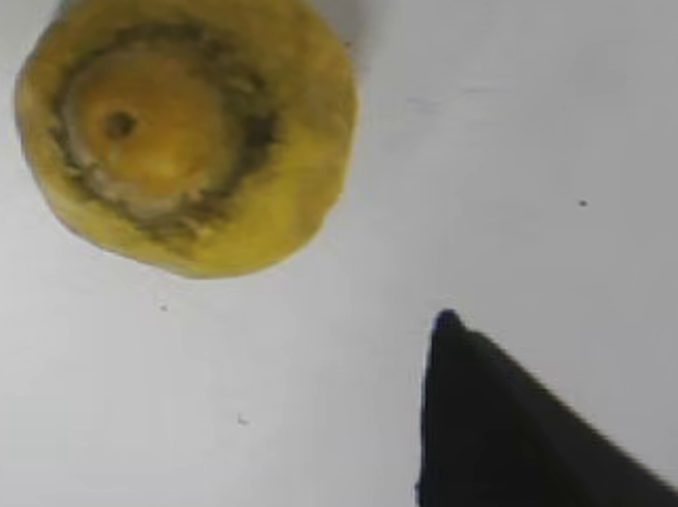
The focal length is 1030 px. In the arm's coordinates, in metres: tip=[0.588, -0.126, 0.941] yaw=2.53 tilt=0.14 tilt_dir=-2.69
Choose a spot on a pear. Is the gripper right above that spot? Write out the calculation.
Pear: at (188, 120)
Spot straight below the gripper: (163, 209)
Offset right in the picture ≈ 0.005 m
Offset up in the picture ≈ 0.017 m
Picture right, in the arm's axes = (cos(yaw), sin(yaw)) = (cos(2.53), sin(2.53)) = (-0.819, 0.574)
Picture up, in the arm's axes = (-sin(yaw), cos(yaw)) = (-0.574, -0.819)
Move = offset right · picture right + offset up · picture up = 0.005 · (-0.819, 0.574) + 0.017 · (-0.574, -0.819) = (-0.014, -0.011) m
Goal = tip + move = (0.588, -0.126) + (-0.014, -0.011) = (0.574, -0.137) m
Distance to move = √((-0.014)² + (-0.011)²) = 0.018 m
Lined up (within 0.02 m)? 0.018 < 0.02, so yes
